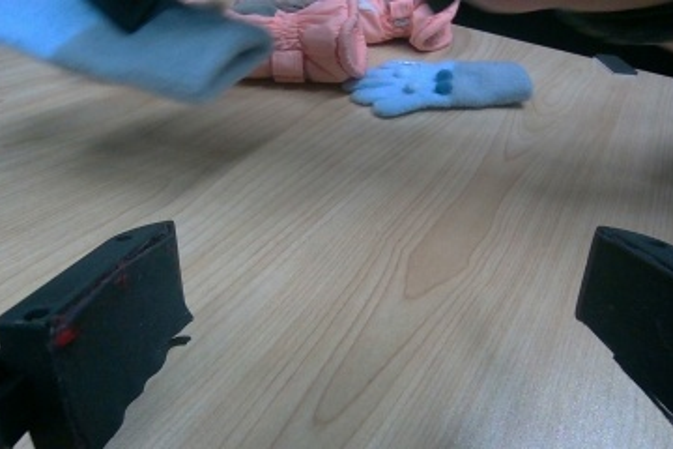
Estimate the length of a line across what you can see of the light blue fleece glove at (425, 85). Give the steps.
True size: about 12.9 cm
Edges: (353, 93), (527, 75)
Size in the image = sqrt((527 - 353)^2 + (93 - 75)^2) = 175 px
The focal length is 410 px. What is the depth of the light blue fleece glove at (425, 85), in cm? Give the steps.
Distance = focal length * true size / size in the image = 410 * 12.9 / 175 = 30.2 cm
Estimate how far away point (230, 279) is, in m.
0.160
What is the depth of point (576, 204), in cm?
21.3
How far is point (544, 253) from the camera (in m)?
0.183
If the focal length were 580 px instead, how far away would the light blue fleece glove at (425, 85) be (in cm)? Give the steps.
Distance = focal length * true size / size in the image = 580 * 12.9 / 175 = 42.8 cm
